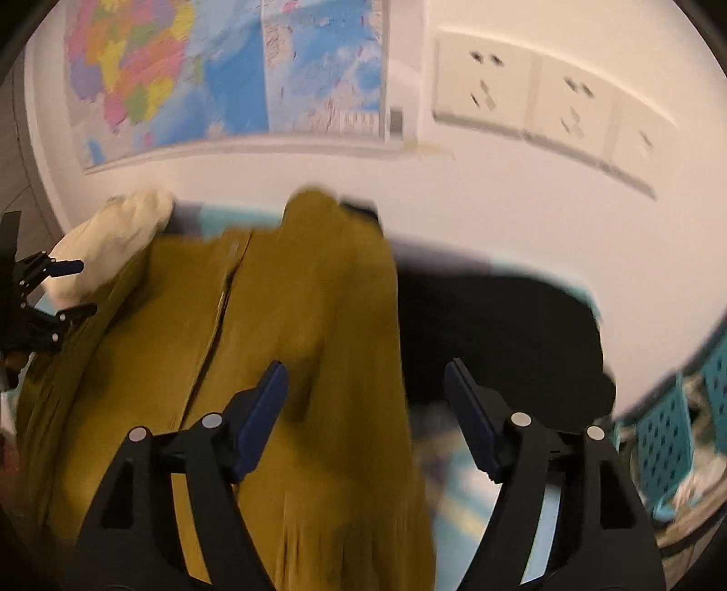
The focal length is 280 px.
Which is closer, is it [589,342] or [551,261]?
[589,342]

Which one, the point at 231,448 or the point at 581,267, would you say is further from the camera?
the point at 581,267

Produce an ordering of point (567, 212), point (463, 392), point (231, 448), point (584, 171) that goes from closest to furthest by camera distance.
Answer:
point (231, 448) < point (463, 392) < point (584, 171) < point (567, 212)

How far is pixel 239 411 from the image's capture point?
3.11 inches

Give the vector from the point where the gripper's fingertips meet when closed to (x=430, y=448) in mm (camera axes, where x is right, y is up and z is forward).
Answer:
(51, -82, 64)

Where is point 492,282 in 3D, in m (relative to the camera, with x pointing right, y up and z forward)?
(0.129, 0.014, 0.261)

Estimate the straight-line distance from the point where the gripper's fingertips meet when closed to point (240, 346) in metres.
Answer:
0.138

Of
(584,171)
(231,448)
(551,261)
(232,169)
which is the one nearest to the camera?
(231,448)

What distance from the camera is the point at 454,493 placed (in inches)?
6.43

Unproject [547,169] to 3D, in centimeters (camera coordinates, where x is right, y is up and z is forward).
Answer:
(18.2, 12.6, 21.2)

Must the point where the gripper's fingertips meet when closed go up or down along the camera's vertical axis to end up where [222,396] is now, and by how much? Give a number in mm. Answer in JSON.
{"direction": "down", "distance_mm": 43}

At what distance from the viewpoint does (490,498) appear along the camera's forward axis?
0.512ft

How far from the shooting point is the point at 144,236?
0.336m

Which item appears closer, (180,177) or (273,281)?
(273,281)

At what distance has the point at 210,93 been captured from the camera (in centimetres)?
26.2

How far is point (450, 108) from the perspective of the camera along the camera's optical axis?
21.2 centimetres

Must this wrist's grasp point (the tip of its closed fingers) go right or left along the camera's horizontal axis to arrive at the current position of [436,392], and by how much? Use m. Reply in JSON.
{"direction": "right", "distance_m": 0.057}

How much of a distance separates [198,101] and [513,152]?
0.410m

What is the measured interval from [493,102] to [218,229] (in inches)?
17.16

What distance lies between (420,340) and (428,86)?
238 mm

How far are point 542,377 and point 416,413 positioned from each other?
4.42 inches

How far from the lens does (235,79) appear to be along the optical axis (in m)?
0.243

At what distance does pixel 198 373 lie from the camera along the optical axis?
21.0 centimetres

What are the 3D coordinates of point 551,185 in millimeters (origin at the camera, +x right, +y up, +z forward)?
(190, 113, 221)

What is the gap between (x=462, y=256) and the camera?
31.7 cm

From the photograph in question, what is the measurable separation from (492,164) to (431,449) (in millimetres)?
265

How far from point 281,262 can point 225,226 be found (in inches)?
9.41
